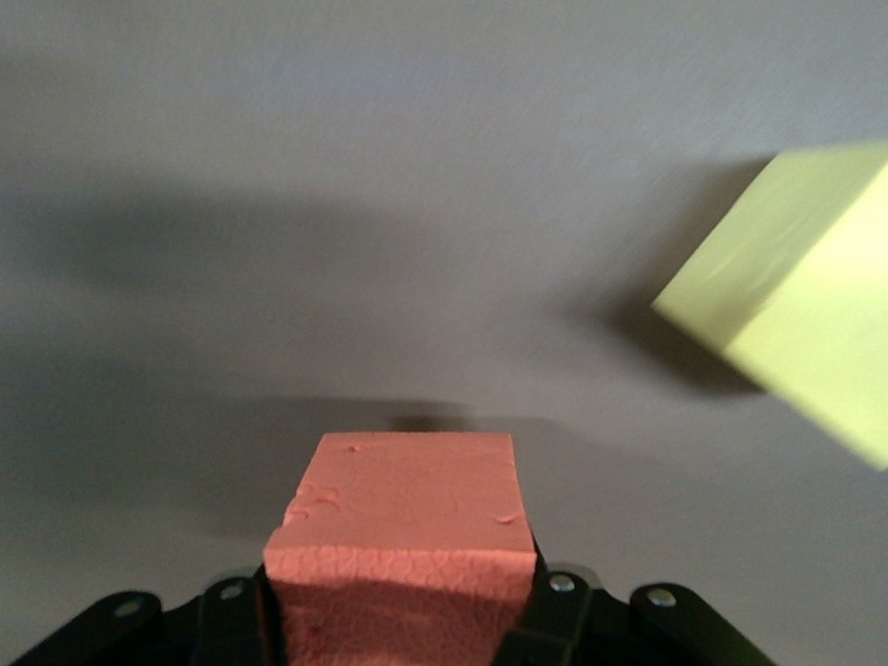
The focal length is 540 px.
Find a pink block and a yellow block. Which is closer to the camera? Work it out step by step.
Pink block: pixel (403, 558), depth: about 11.5 cm
Yellow block: pixel (781, 292), depth: about 13.7 cm
Compare the depths: 11.5 < 13.7
Answer: pink block
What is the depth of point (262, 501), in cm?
22.5
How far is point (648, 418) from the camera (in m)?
0.206
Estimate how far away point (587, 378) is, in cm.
20.3
